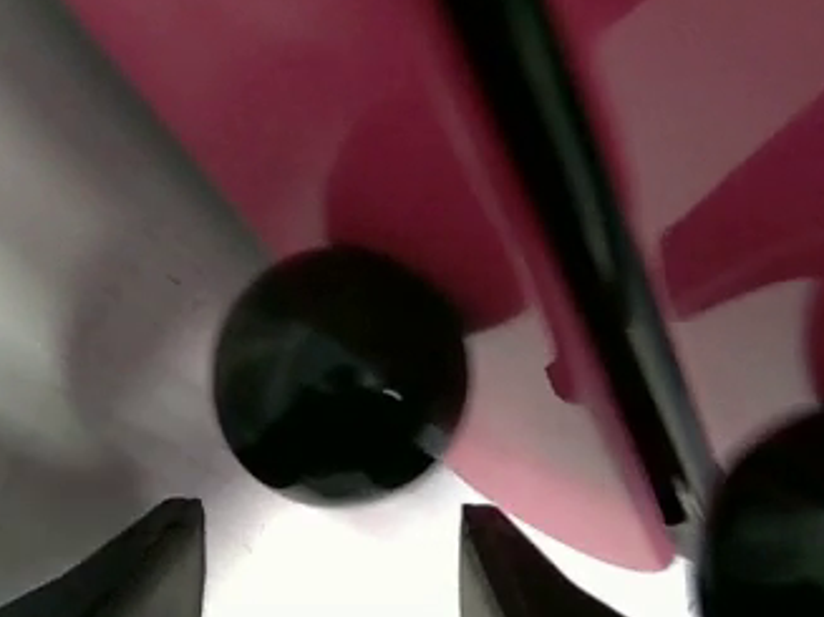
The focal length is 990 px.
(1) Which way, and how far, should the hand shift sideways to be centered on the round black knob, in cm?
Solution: right by 0.3 centimeters
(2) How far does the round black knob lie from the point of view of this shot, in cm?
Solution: 9.6 centimeters
